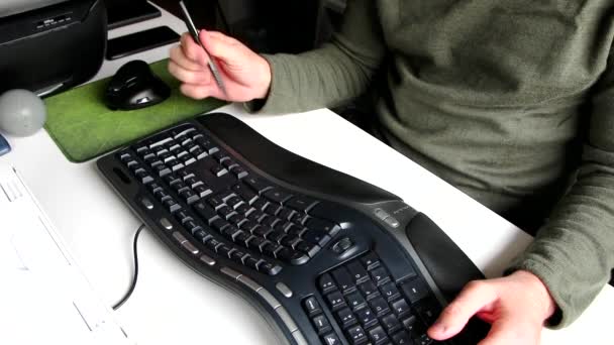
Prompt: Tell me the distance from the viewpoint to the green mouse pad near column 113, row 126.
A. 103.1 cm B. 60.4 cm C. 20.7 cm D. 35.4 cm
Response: A

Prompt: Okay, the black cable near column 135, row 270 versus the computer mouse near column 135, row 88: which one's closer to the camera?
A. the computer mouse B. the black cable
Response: B

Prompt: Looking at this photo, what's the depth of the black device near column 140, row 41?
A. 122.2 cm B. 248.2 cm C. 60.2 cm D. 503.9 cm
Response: A

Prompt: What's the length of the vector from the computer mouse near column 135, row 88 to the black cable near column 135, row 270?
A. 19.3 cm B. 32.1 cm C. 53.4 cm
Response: B

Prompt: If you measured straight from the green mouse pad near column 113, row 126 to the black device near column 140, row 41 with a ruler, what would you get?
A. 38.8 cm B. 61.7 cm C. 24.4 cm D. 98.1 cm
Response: C

